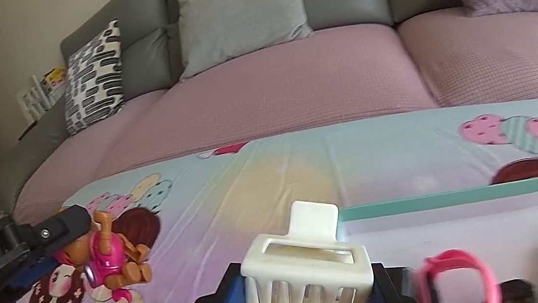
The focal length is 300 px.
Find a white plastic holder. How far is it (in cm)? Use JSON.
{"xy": [306, 275], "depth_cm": 10.7}
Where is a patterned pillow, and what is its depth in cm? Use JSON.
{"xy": [94, 91], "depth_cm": 87.4}
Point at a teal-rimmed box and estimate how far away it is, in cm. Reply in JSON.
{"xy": [494, 192], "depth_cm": 19.1}
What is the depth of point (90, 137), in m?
0.849
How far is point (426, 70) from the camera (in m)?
0.475
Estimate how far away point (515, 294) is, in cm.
13.7
